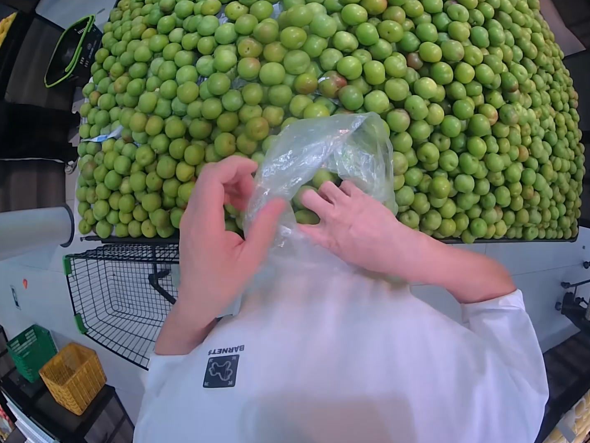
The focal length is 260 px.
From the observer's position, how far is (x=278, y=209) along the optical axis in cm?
21.9

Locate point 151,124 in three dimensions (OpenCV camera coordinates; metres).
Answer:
(-0.254, -0.174, 0.375)

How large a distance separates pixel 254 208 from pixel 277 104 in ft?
0.767

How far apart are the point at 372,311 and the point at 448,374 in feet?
0.326

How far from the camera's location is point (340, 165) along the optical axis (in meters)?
0.305

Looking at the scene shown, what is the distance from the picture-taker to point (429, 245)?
0.253 metres

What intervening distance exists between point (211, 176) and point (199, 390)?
0.183 meters

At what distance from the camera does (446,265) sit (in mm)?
250

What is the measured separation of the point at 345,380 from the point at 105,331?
1.151 metres

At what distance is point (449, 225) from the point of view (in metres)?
0.430

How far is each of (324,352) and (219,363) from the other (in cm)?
9.7

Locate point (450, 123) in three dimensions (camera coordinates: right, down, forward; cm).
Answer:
(24.8, -16.3, 33.4)

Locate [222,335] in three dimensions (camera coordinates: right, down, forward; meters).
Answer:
(-0.074, 0.114, 0.233)

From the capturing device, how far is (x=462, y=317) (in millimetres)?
283

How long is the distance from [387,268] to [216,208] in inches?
7.53

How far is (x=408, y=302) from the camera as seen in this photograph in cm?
23.9

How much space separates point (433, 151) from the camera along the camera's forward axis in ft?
1.194

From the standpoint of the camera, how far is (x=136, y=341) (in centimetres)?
82.8
